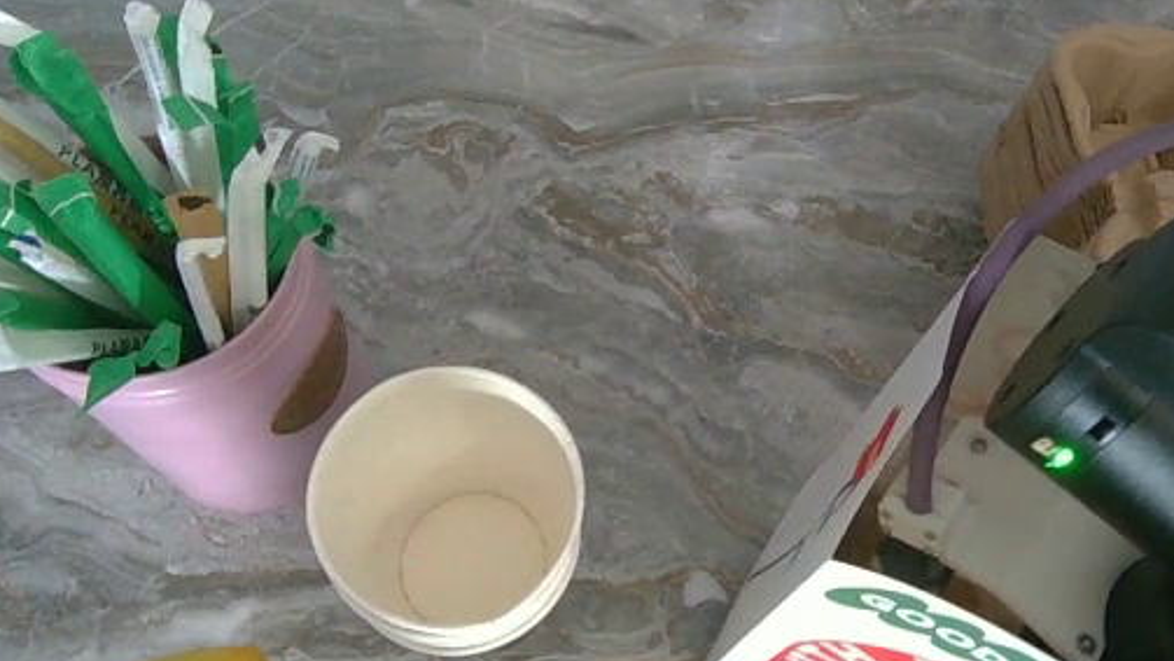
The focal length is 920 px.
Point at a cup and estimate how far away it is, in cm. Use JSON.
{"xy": [232, 423], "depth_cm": 35.1}
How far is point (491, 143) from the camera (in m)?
0.549
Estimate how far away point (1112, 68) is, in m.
0.473
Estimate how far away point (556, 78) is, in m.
0.578
